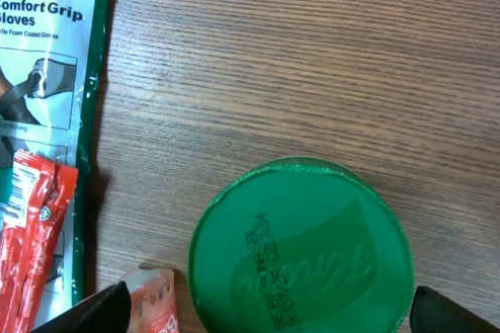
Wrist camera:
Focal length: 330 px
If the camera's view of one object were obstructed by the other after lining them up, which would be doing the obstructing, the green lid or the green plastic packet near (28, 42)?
The green lid
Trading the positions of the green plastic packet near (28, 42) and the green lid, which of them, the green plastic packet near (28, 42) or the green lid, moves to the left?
The green lid
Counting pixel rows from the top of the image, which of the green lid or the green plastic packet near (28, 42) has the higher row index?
The green lid
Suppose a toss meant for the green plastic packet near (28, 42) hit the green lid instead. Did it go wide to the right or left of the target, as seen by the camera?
Right
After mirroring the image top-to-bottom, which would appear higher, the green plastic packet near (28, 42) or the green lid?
The green lid
